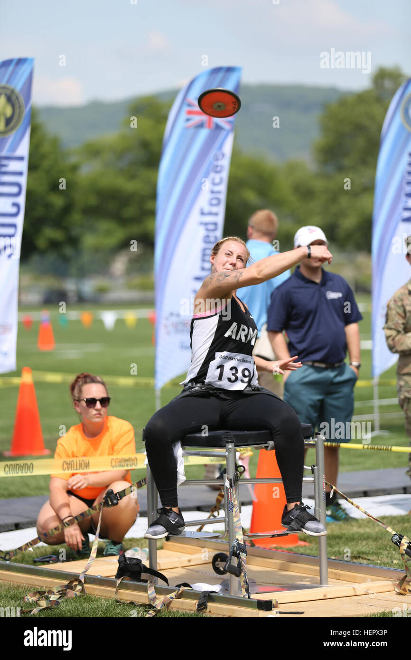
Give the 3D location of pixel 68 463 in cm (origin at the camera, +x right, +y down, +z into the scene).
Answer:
(-93, 90, 1225)

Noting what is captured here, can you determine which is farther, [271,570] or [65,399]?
[65,399]

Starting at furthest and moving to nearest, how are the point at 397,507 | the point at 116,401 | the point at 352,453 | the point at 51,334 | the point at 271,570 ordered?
the point at 51,334
the point at 116,401
the point at 352,453
the point at 397,507
the point at 271,570

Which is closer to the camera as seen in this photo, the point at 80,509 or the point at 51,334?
the point at 80,509

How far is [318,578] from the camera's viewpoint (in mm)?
11156

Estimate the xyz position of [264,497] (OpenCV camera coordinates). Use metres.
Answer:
(0.44, 1.24, 13.46)

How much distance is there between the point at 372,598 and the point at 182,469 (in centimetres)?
125

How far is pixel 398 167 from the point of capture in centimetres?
2106

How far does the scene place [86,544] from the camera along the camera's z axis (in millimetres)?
12711

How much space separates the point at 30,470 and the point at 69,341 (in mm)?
54793

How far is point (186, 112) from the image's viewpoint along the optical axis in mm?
20297

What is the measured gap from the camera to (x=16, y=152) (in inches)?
700

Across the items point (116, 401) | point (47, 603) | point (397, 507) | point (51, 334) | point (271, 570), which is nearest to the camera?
point (47, 603)

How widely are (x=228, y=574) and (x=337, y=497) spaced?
175 inches

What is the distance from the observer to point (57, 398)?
34.1 metres

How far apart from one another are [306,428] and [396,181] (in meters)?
11.2

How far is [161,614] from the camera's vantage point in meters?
9.23

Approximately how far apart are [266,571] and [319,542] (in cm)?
134

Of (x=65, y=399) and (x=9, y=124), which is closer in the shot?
(x=9, y=124)

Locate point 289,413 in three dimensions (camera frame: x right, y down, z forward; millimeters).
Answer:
(452, 447, 9719)

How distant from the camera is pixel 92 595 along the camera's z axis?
10.3 metres

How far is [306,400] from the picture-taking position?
47.6 feet
